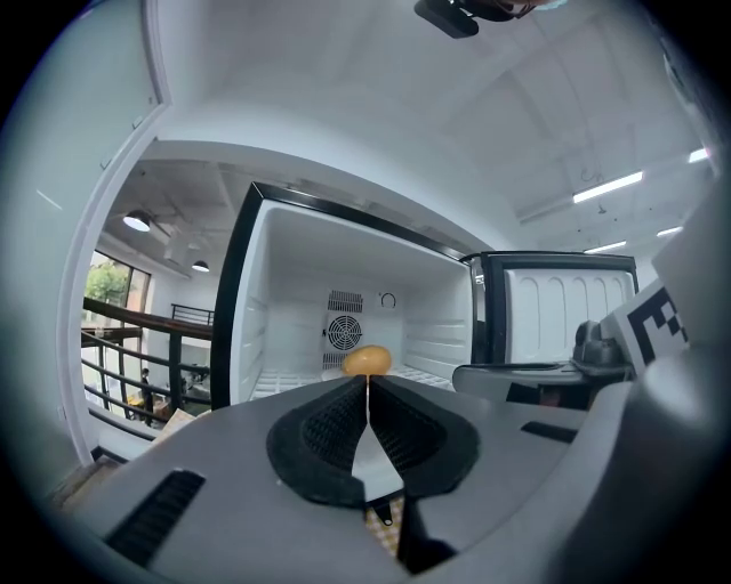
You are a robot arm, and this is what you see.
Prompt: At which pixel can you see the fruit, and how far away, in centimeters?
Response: (366, 361), 27.4 cm

